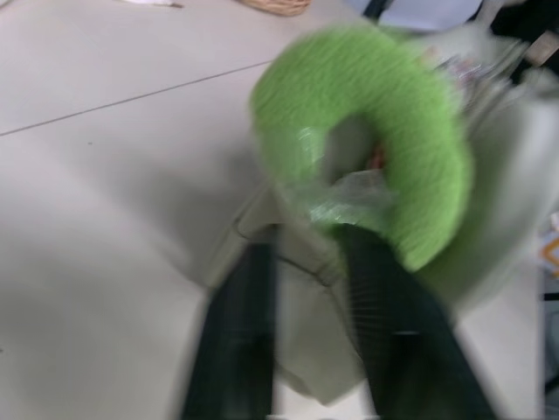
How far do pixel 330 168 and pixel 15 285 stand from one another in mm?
160

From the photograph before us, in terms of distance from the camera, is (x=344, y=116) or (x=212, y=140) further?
(x=212, y=140)

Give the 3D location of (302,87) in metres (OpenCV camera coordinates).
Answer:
(0.007, -0.038, 0.102)

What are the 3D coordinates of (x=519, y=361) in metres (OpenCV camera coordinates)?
(0.180, 0.111, 0.256)

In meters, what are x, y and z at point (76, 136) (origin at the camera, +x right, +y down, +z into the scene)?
(-0.139, -0.053, 0.234)

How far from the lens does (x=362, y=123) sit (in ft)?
0.328

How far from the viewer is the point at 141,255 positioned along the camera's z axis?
196 mm

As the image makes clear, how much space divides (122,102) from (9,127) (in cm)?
8.0

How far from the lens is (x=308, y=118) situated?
10.5 centimetres

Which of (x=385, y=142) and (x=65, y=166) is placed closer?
(x=385, y=142)

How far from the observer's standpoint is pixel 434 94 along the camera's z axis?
3.87 inches

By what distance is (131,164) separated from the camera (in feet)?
0.773

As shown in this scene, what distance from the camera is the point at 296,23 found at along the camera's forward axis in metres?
0.532

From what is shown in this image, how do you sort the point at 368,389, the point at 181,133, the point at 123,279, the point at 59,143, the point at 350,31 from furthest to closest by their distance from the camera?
1. the point at 181,133
2. the point at 59,143
3. the point at 123,279
4. the point at 350,31
5. the point at 368,389

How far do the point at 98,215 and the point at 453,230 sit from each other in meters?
0.187

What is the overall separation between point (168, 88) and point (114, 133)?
0.081 m

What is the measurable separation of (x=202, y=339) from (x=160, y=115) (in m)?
0.250

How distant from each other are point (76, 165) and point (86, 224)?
0.154 ft

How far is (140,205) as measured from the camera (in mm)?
218

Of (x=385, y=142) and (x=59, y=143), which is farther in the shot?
(x=59, y=143)

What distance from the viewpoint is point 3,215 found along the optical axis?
0.599 ft

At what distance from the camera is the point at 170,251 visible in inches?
8.08

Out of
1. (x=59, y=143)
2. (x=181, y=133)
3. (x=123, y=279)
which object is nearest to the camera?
(x=123, y=279)
